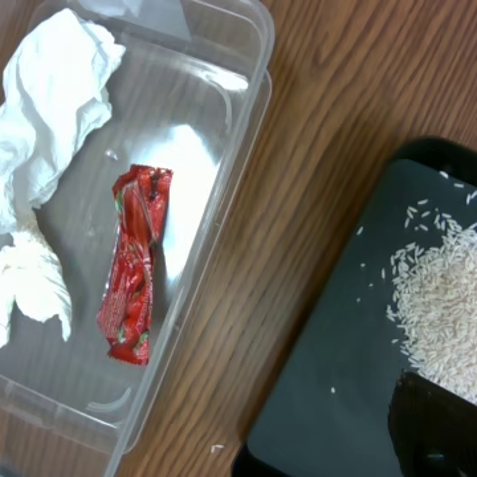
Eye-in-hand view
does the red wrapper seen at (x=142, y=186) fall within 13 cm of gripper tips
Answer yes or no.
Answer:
No
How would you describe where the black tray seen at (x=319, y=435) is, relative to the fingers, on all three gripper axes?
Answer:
Right 10.3 cm, then down 19.7 cm, then forward 15.9 cm
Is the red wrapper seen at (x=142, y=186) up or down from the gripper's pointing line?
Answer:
Down
